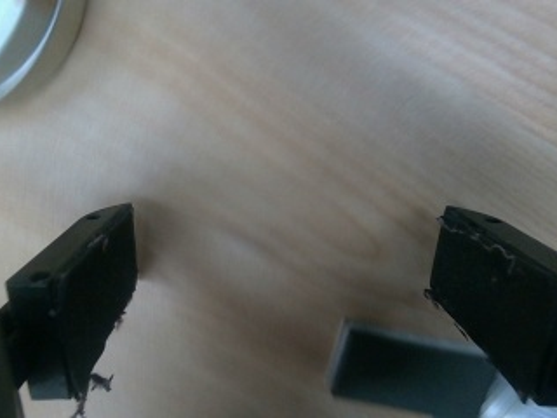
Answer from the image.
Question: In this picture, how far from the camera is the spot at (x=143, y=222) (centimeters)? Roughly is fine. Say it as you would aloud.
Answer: Ten centimetres.

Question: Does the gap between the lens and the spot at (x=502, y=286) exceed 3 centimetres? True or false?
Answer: True.

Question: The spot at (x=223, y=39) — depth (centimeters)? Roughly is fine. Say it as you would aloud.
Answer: Nine centimetres.

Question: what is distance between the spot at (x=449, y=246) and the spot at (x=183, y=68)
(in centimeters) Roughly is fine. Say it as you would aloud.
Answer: Eight centimetres.

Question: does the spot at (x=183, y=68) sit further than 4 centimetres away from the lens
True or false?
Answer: True.

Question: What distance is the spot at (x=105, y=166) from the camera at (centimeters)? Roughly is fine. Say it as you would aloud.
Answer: Ten centimetres.

